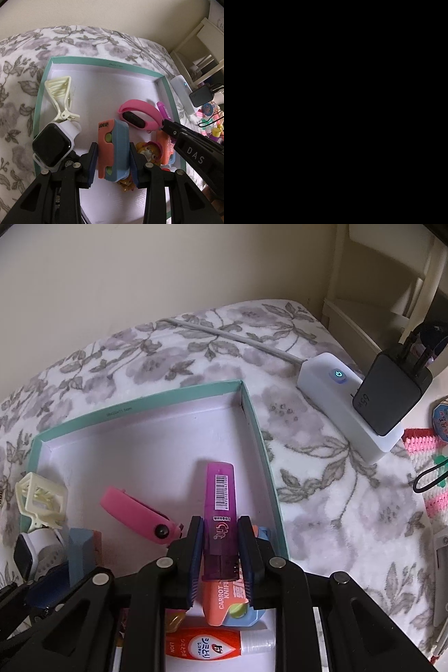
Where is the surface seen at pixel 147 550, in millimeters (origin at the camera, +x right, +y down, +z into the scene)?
(-59, 78, 141)

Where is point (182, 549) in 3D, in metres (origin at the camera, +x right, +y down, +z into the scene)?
(-0.019, 0.045, 0.086)

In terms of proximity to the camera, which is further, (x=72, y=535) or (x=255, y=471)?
(x=255, y=471)

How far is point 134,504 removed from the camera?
109mm

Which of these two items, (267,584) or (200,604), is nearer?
(267,584)

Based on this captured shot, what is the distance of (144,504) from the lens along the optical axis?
11.8cm

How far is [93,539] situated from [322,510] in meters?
0.171

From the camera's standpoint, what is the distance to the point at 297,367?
0.220 metres

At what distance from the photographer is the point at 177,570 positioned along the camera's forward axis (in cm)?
7.3

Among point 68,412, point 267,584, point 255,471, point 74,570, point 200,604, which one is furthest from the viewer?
point 68,412

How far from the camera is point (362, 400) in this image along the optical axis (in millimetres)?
144

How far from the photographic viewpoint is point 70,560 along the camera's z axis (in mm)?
98

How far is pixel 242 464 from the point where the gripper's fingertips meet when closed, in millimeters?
58

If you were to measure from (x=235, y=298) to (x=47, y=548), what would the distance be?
0.432 metres

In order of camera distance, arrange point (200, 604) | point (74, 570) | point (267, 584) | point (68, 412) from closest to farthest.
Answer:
point (267, 584) → point (74, 570) → point (200, 604) → point (68, 412)

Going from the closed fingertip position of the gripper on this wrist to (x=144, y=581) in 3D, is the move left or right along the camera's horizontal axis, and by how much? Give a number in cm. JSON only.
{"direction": "left", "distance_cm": 2.7}

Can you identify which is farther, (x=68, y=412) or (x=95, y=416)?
(x=68, y=412)

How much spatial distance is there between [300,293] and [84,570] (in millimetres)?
500

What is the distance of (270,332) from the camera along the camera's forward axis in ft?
0.839

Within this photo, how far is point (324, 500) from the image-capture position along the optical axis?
0.503 feet

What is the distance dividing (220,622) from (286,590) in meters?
0.074

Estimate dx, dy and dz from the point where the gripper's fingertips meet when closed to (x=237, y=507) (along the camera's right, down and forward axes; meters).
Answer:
(0.013, -0.004, 0.029)

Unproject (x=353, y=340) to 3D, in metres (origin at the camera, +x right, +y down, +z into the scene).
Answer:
(0.221, -0.190, 0.282)

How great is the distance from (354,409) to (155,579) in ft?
0.617

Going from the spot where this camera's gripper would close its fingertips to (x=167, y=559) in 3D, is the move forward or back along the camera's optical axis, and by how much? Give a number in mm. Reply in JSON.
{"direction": "back", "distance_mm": 49}

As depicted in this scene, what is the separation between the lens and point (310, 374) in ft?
0.600

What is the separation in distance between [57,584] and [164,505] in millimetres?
110
